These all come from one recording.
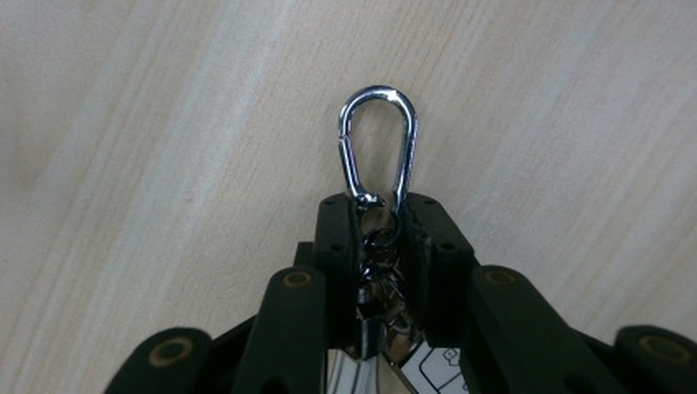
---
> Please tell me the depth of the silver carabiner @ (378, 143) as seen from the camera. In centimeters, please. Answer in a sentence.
The depth of the silver carabiner @ (378, 143) is 10.8 cm.
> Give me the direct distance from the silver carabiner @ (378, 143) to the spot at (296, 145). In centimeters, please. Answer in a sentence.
The direct distance between the silver carabiner @ (378, 143) and the spot at (296, 145) works out to 2.5 cm.
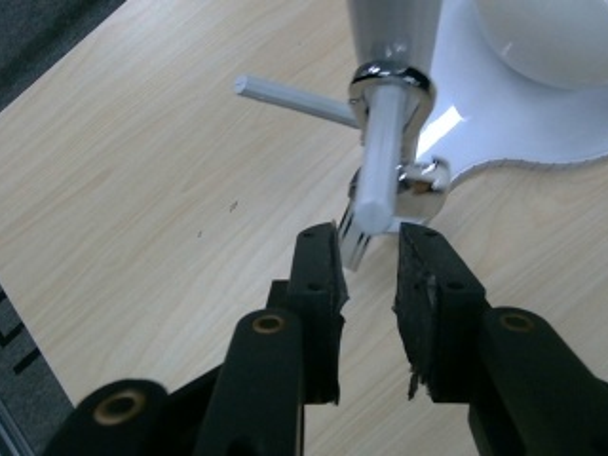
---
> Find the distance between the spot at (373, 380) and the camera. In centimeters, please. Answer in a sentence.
The z-distance from the camera to the spot at (373, 380) is 27.9 cm.
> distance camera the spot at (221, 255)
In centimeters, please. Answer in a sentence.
From where the picture was taken, the spot at (221, 255) is about 31.8 cm away.
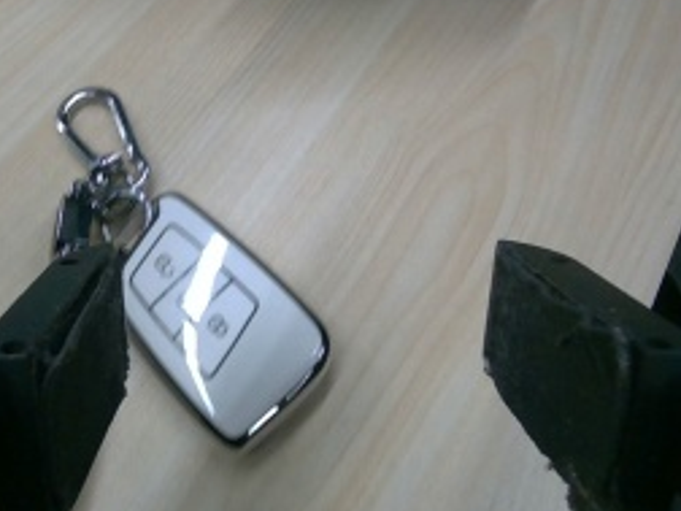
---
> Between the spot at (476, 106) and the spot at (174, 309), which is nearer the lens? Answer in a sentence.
Comparing how far the spot at (174, 309) and the spot at (476, 106) are from the camera, the nearer is the spot at (174, 309).
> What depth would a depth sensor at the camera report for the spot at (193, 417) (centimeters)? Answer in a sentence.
The spot at (193, 417) has a depth from the camera of 15.2 cm.
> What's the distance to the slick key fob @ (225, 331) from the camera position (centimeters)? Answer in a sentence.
Along the camera's viewing axis, the slick key fob @ (225, 331) is 14.6 cm out.
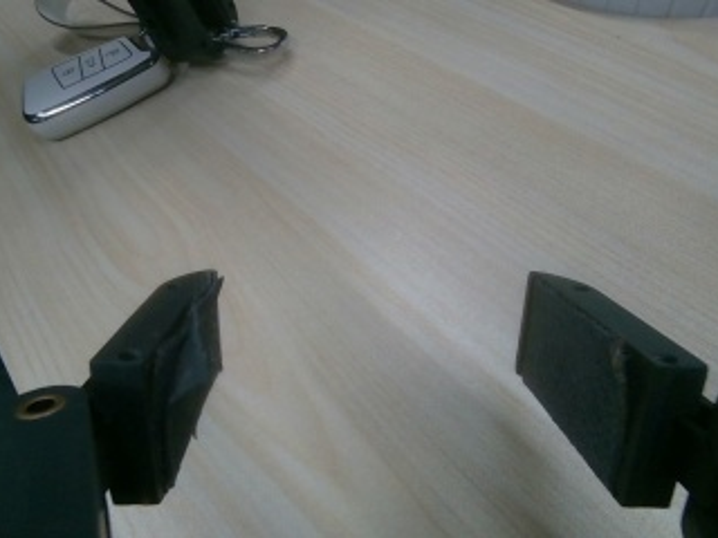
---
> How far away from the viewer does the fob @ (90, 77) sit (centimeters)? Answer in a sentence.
The image puts the fob @ (90, 77) at a depth of 20.4 cm.
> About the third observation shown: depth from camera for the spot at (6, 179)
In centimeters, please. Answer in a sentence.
The spot at (6, 179) has a depth from the camera of 17.3 cm.
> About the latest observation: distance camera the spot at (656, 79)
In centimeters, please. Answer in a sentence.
From the look of it, the spot at (656, 79) is 17.3 cm from the camera.
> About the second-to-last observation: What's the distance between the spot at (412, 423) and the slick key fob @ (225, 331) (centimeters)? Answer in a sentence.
The spot at (412, 423) and the slick key fob @ (225, 331) are 5.5 cm apart.
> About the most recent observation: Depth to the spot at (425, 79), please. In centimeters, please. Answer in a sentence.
The range from the camera to the spot at (425, 79) is 19.1 cm.
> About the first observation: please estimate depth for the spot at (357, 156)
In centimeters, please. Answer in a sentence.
From the lens, the spot at (357, 156) is about 11.0 cm away.
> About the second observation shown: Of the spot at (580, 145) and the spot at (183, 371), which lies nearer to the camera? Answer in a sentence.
Of the spot at (580, 145) and the spot at (183, 371), the one in front from the camera's view is the spot at (580, 145).
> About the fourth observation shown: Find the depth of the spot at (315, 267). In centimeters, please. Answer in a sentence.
Looking through the camera, the spot at (315, 267) is about 15.9 cm away.
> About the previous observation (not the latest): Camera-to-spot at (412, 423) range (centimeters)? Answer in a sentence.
Measured from the camera, the spot at (412, 423) is 15.9 cm away.
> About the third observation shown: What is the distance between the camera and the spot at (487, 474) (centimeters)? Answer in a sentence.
The spot at (487, 474) lies at roughly 15.6 cm from the camera.
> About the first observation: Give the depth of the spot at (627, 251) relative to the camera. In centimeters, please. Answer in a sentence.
The spot at (627, 251) has a depth from the camera of 11.6 cm.
